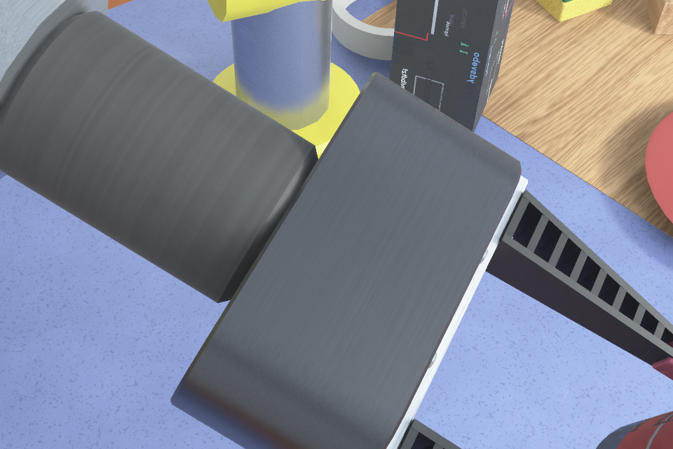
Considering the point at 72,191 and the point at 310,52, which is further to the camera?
the point at 310,52

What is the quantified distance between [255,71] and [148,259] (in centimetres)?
35.1

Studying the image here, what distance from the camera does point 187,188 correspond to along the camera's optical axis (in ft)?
0.773

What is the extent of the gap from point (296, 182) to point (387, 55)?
498 millimetres

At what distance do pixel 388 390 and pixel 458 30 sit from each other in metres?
0.420

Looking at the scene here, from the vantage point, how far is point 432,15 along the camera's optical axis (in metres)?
0.605

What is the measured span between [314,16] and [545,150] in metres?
0.209

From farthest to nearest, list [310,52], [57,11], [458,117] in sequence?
[458,117] > [310,52] > [57,11]

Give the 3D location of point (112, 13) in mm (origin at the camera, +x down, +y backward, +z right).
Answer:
(-172, -754, -182)

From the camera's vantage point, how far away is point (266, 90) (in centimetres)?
59.9

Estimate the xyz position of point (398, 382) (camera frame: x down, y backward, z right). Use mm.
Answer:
(39, -229, 15)

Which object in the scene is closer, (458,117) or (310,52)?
(310,52)

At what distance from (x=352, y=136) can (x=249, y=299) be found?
55 mm

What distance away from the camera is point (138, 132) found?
0.772 feet

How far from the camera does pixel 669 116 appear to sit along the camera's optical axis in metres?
0.668

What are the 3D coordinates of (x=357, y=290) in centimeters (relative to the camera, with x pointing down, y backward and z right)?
(1.7, -23.4, 0.5)

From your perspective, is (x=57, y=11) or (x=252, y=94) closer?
(x=57, y=11)

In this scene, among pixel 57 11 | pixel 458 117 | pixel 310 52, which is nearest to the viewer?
pixel 57 11

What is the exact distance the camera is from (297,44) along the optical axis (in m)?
0.569

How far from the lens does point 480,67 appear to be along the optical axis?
0.621 metres

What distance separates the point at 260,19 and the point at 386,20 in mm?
224

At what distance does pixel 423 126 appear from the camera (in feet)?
0.845

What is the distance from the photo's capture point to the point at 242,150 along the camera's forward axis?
0.240 metres
